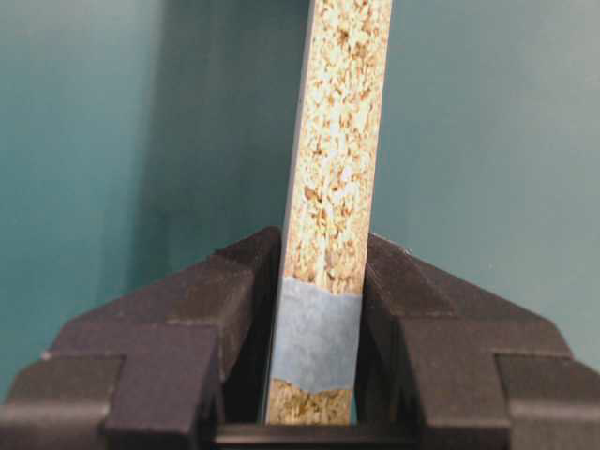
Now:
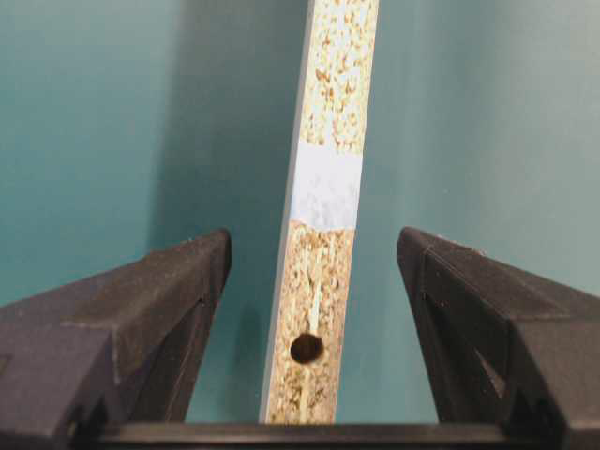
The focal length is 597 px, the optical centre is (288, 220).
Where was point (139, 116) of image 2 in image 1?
[97, 190]
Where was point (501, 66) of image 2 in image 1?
[527, 131]
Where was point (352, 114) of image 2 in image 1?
[350, 242]
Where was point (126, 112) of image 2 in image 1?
[81, 184]
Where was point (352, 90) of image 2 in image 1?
[351, 211]
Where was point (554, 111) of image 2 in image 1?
[589, 185]
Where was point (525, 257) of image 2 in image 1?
hidden
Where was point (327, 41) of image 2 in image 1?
[318, 151]
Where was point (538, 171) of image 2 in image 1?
[569, 256]
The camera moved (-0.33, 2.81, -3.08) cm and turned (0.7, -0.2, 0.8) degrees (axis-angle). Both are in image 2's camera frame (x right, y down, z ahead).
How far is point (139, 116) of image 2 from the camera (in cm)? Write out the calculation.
Match in image 1: (97, 190)
Lens distortion: small
With the camera's turn undone = (97, 190) rotated by (-0.7, 0.2, -0.8) degrees = (99, 200)
Disparity in y = 200 - 116 = 84 px
Pixels from centre = 200 - 220 = -20 px
Depth = (focal length · move down - pixels from centre · move ahead) / disparity = (597 · 2.81 - (-20) · (-3.08)) / 84 = (1677.57 - 61.6) / 84 = 1615.97 / 84 = 19.2 cm
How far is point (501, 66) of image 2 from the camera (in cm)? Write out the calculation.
Match in image 1: (527, 131)
Lens distortion: small
With the camera's turn undone = (527, 131) rotated by (-0.7, 0.2, -0.8) degrees = (528, 135)
Disparity in y = 135 - 66 = 69 px
Pixels from centre = 135 - 220 = -85 px
Depth = (focal length · move down - pixels from centre · move ahead) / disparity = (597 · 2.81 - (-85) · (-3.08)) / 69 = (1677.57 - 261.8) / 69 = 1415.77 / 69 = 20.5 cm
